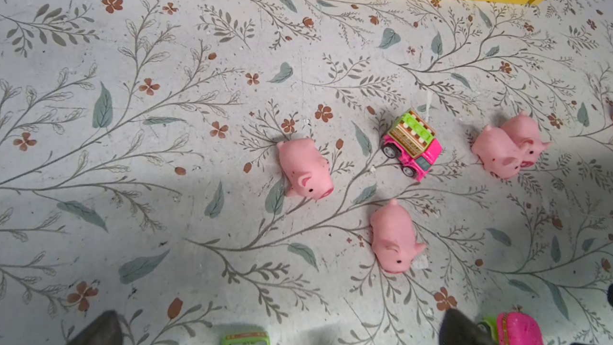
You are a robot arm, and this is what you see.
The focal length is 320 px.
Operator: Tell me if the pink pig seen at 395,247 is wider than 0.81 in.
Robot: yep
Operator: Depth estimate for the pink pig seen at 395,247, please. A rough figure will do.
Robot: Estimated at 0.22 m.
